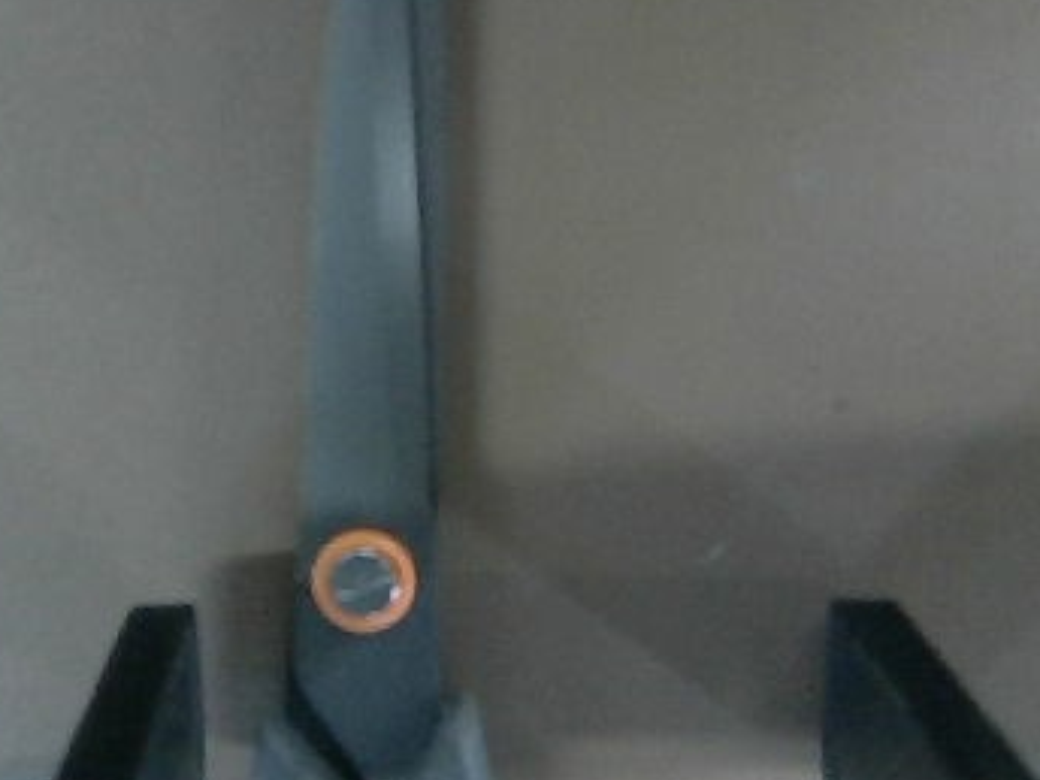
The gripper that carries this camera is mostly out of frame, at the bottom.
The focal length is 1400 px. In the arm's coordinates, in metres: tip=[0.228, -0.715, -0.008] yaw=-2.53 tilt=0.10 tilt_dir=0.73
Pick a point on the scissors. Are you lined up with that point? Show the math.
Scissors: at (385, 237)
Spot straight below the gripper: (506, 775)
Error right in the picture ≈ -0.012 m
Error up in the picture ≈ 0.062 m
Picture right, in the arm's axes = (cos(yaw), sin(yaw)) = (cos(-2.53), sin(-2.53)) = (-0.819, -0.574)
Picture up, in the arm's axes = (-sin(yaw), cos(yaw)) = (0.574, -0.819)
Move = error right * picture right + error up * picture up = -0.012 * (-0.819, -0.574) + 0.062 * (0.574, -0.819) = (0.045, -0.044) m
New position = tip + move = (0.228, -0.715) + (0.045, -0.044) = (0.273, -0.759) m
Length of the move = sqrt(0.045^2 + (-0.044)^2) = 0.063 m
Lined up (within 0.02 m)? 0.063 >= 0.02, so no
